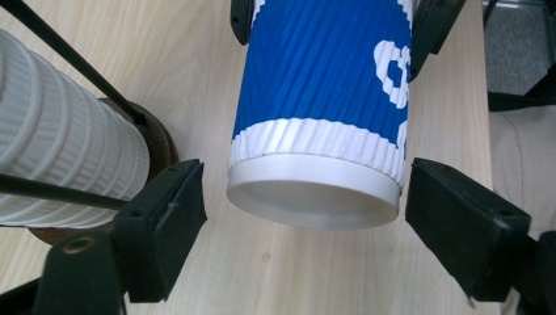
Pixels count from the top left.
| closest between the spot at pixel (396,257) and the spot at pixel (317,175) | The spot at pixel (317,175) |
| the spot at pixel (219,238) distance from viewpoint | 19 cm |
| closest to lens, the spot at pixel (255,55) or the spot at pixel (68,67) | The spot at pixel (255,55) |
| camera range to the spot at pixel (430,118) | 22 cm |
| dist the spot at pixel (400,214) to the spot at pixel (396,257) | 3 cm |
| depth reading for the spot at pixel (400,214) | 20 cm |
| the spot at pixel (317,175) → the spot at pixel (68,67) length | 26 cm |
